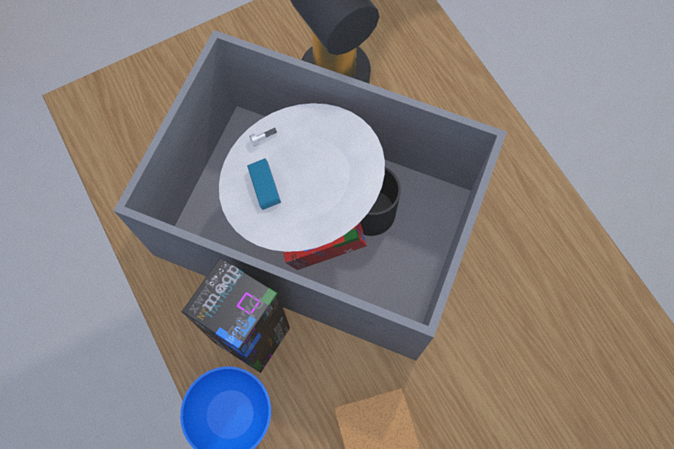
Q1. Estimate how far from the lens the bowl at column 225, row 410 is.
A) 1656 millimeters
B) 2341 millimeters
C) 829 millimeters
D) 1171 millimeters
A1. C

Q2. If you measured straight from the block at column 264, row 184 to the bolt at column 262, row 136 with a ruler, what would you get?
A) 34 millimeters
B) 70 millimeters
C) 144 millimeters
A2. B

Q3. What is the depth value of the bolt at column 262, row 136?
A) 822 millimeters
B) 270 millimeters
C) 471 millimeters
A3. A

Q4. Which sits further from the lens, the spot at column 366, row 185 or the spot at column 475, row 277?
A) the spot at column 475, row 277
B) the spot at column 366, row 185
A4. A

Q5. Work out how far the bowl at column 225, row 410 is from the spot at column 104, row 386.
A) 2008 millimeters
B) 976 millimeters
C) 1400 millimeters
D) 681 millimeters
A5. B

